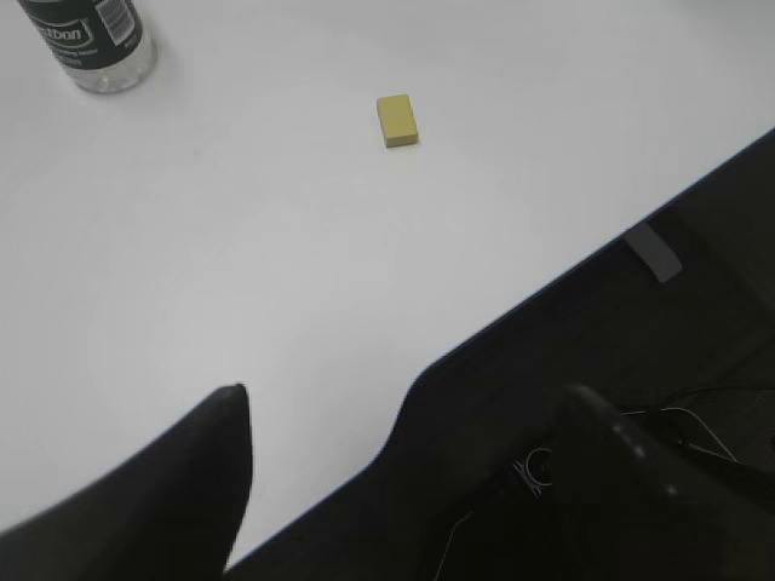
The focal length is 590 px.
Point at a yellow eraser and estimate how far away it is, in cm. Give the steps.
Pixel: (396, 115)
Edges: (392, 95), (403, 144)
Apparent span = √((403 - 392)² + (144 - 95)²) = 50 px
True span ≈ 3.4 cm
Depth = focal length · true span / apparent span = 590 · 3.4 / 50 = 40.1 cm
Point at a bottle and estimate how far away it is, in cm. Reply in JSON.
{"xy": [101, 41], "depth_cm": 35.8}
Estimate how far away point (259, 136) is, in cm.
38.5
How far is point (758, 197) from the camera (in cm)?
112.6
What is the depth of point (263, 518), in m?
0.29
